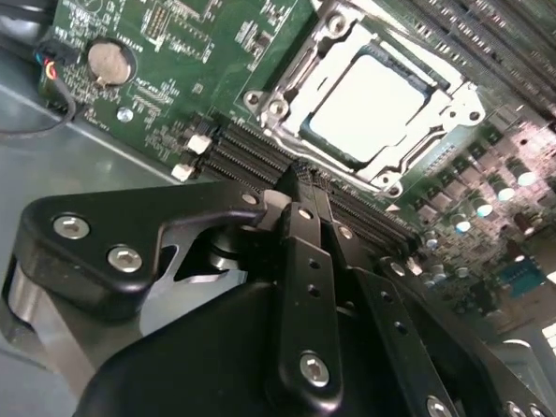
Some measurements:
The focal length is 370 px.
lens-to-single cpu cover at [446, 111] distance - 7 inches.
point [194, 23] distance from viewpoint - 7 inches.
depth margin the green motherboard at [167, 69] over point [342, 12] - 1 inch.
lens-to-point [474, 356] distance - 4 inches.
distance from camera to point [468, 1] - 6 inches.
